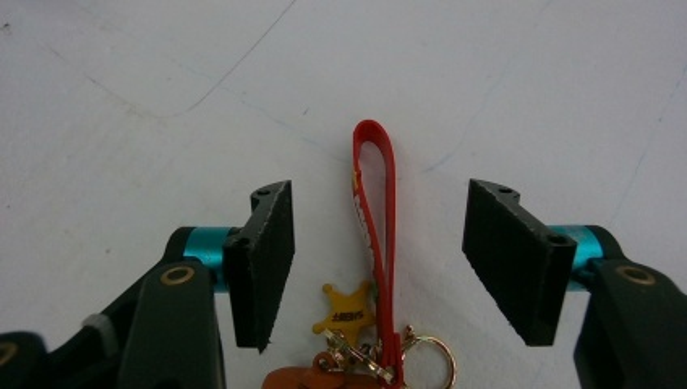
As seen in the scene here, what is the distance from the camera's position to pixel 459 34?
0.193 meters

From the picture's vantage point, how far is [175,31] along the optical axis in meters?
0.217

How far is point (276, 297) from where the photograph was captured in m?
0.085

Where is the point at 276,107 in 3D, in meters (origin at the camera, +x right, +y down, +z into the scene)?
(-0.036, -0.046, 0.190)

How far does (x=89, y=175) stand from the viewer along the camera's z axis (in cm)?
18.7

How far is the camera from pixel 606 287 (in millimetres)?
62

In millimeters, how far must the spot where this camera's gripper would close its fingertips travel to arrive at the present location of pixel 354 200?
55

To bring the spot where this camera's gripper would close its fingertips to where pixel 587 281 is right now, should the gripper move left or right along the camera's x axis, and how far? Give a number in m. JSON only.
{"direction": "right", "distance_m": 0.042}

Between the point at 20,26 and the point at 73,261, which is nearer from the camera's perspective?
the point at 73,261

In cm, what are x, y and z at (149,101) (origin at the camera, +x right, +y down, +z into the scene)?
(-11.1, -5.3, 20.0)

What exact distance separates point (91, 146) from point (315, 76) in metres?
0.130

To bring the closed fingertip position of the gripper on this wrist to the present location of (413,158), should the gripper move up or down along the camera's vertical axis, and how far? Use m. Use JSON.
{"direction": "up", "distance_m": 0.024}

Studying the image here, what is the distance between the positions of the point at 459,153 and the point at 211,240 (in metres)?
0.128

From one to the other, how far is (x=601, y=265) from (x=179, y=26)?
245 millimetres

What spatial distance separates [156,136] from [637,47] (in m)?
0.256

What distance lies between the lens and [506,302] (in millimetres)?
84

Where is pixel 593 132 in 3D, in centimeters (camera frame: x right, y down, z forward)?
(11.9, -2.9, 16.6)

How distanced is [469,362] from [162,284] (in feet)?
0.400

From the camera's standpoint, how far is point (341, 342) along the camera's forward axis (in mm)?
127

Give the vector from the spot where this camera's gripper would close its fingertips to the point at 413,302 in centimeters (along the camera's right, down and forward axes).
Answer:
(2.1, 3.9, 3.6)

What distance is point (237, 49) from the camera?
0.207 m

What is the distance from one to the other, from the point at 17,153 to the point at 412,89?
22.2 cm

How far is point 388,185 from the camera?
0.534 feet

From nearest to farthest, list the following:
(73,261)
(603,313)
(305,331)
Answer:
(603,313) < (305,331) < (73,261)

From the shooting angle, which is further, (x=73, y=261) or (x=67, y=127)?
(x=67, y=127)

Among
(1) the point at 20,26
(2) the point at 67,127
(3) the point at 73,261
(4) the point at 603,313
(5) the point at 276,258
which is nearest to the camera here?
(4) the point at 603,313
